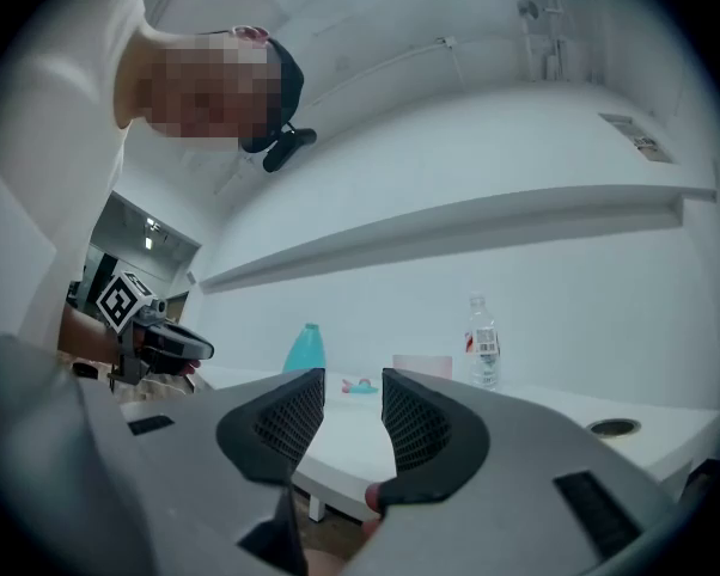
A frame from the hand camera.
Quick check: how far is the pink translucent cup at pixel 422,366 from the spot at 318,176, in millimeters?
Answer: Roughly 1738 mm.
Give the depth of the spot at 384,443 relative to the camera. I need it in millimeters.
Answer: Looks like 163 mm.
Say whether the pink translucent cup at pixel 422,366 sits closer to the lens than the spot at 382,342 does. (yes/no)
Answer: Yes.
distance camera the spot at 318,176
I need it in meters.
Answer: Its depth is about 1.455 m.
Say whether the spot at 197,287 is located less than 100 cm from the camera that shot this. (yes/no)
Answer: No.
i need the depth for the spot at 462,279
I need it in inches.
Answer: I'd estimate 29.1 in.
